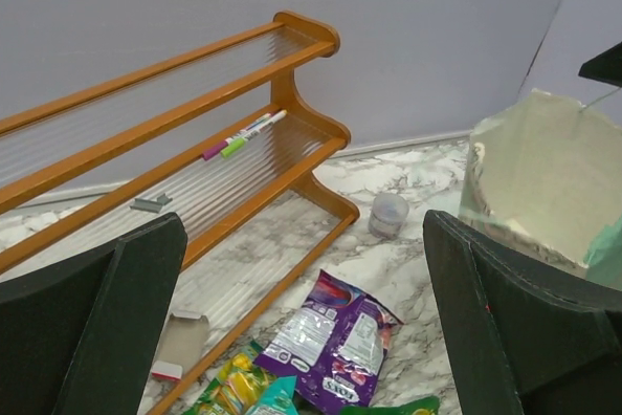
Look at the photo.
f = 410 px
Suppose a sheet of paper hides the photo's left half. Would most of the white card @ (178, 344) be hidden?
yes
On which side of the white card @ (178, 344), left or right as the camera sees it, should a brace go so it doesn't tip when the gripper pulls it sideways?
right
